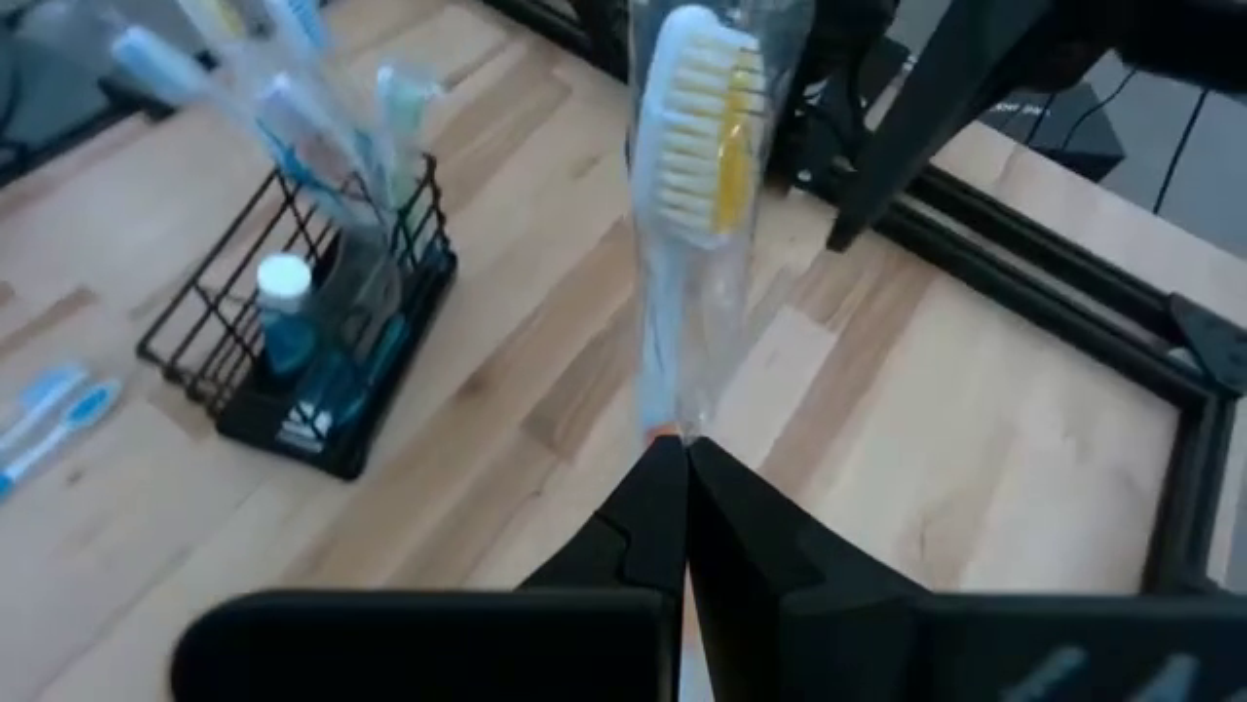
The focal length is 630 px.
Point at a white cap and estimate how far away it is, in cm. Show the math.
Pixel: (283, 275)
Edges: (284, 254), (284, 311)
Size in the image = 311 − 254 = 57 px
True size ≈ 2.7 cm
Distance from the camera = focal length × true size ÷ size in the image = 630 × 2.7 ÷ 57 = 29.8 cm
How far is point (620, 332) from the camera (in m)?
0.415
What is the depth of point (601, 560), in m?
0.064
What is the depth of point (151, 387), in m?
0.358
